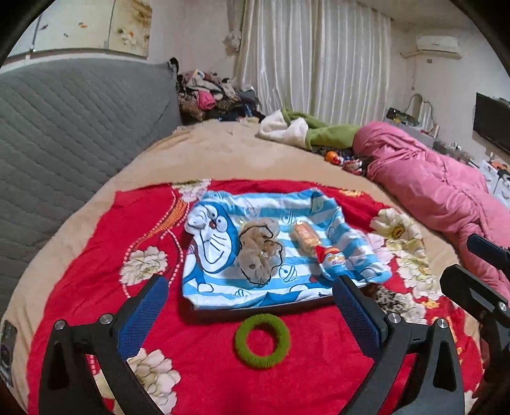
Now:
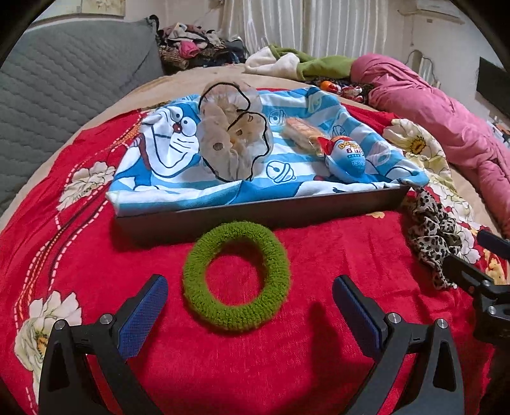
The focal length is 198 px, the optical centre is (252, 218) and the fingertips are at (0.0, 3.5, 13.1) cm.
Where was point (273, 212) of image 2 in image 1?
[282, 309]
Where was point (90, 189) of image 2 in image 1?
[150, 271]
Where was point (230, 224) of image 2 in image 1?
[259, 315]
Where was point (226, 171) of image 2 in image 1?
[254, 276]
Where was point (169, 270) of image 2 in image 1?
[225, 338]
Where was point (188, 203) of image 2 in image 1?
[238, 306]
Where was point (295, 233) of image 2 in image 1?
[294, 319]
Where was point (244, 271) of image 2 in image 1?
[266, 339]
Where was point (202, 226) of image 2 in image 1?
[243, 315]
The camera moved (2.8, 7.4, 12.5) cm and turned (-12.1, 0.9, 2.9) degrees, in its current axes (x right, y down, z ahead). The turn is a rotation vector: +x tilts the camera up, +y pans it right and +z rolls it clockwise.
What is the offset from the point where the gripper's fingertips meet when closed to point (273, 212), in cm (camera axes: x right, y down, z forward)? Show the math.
In image 1: (282, 309)
Lens distortion: too large to triangulate
Depth by eye ≈ 15.3 cm
Right of the camera = (x − centre x) × depth / focal length = (273 − 252) × 15.3 / 198 = 1.6 cm
Down from the camera = (y − centre y) × depth / focal length = (212 − 218) × 15.3 / 198 = -0.5 cm
From the fingertips = (right, down, depth) − fingertips = (1.6, -0.5, 15.3) − (0.0, 3.5, 13.1) = (1.6, -4.0, 2.2) cm
Between the fingers? no
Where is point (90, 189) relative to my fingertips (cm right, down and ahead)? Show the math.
In image 1: (150, 271)
Lens distortion: too large to triangulate
Depth by eye ≈ 18.7 cm
Right of the camera ≈ -20.7 cm
Down from the camera ≈ -3.7 cm
From the fingertips = (right, down, depth) − fingertips = (-20.7, -3.7, 18.7) − (0.0, 3.5, 13.1) = (-20.7, -7.2, 5.6) cm
Between the fingers? no
